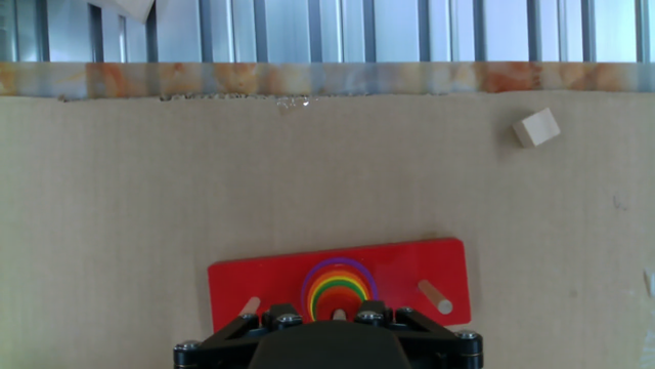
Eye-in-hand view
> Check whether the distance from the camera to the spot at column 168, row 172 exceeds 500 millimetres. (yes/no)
No
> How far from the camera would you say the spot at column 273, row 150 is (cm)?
The distance from the camera to the spot at column 273, row 150 is 34 centimetres.
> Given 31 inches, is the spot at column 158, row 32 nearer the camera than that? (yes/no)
Yes
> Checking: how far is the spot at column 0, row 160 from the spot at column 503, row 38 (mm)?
The 3D distance between the spot at column 0, row 160 and the spot at column 503, row 38 comes to 379 millimetres.
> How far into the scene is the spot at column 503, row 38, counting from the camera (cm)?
Relative to the camera, the spot at column 503, row 38 sits at a depth of 34 centimetres.
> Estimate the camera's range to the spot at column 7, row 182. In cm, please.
The spot at column 7, row 182 appears at a camera distance of 34 centimetres.
